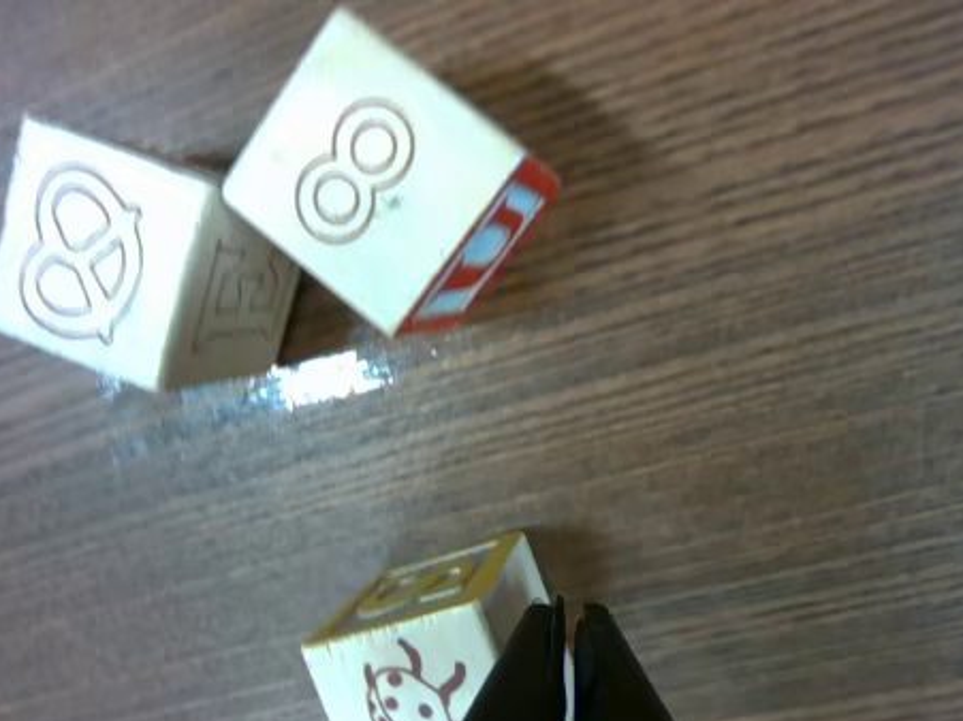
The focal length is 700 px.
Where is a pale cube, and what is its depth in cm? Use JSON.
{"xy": [139, 280], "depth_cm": 9.3}
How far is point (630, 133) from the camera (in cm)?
11.1
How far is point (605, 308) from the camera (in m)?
0.12
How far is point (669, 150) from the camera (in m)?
0.11
